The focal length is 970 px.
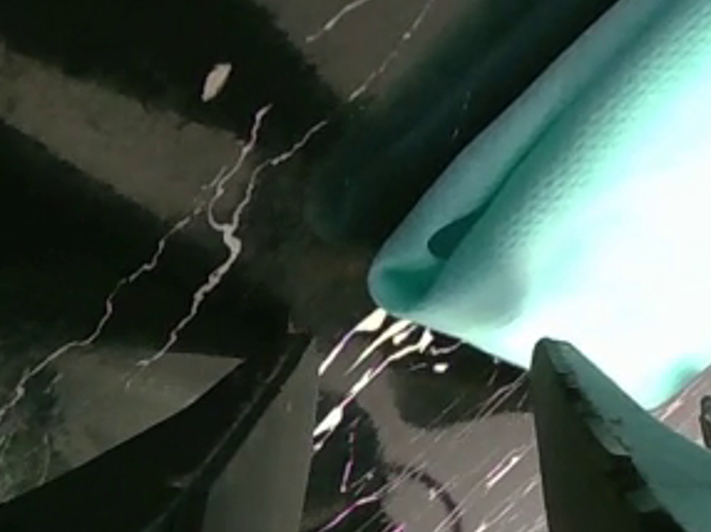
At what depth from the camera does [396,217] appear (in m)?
0.143

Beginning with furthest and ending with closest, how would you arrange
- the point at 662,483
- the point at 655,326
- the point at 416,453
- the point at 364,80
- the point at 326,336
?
the point at 416,453, the point at 655,326, the point at 326,336, the point at 364,80, the point at 662,483

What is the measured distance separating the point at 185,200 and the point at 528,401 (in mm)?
188

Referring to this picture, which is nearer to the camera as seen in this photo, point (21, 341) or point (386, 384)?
point (21, 341)

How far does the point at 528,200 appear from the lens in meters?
0.137

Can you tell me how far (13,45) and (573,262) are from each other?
10.0 centimetres

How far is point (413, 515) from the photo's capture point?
290 mm

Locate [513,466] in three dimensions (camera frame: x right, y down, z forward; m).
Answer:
(0.055, 0.069, 0.334)

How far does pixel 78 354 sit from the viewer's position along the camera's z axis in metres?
0.117

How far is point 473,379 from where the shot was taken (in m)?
0.228

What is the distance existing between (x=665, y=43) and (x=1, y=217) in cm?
8.6

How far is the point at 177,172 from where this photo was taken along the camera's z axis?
0.104 m

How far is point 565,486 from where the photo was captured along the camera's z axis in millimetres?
121

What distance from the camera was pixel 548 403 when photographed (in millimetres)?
138

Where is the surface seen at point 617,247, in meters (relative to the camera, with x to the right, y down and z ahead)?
(0.045, -0.003, 0.165)

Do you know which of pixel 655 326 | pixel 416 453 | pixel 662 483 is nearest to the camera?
pixel 662 483

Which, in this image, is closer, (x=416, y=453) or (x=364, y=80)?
(x=364, y=80)

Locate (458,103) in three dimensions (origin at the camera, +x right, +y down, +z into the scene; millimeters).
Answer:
(14, -22, 130)

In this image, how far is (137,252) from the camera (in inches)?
4.32

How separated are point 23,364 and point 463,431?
0.531 feet

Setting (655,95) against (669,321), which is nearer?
(655,95)

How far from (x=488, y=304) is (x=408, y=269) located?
0.050ft
